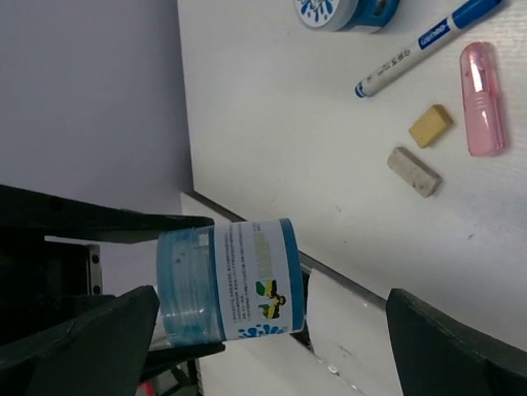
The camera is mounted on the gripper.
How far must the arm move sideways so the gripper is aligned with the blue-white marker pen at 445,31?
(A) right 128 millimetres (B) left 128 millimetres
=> (A) right 128 millimetres
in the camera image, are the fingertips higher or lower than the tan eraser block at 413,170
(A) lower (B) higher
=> (A) lower
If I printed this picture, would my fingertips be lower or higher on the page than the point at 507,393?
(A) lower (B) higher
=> (B) higher
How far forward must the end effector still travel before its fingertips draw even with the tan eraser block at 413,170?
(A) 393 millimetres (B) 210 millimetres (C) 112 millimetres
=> (B) 210 millimetres
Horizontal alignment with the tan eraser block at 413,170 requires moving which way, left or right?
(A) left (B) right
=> (B) right
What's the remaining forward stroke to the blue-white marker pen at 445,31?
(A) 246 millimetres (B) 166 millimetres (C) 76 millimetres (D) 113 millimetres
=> (A) 246 millimetres
